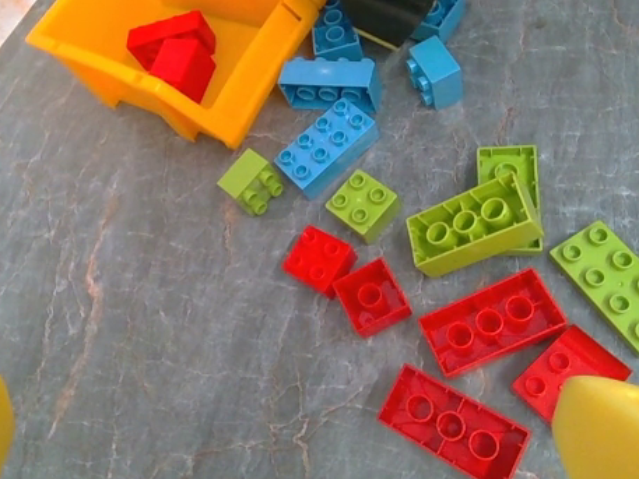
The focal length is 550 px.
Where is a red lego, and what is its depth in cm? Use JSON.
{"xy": [425, 411], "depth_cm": 27.0}
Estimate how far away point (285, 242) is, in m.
0.354
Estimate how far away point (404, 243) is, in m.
0.328
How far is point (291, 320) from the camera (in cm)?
33.1
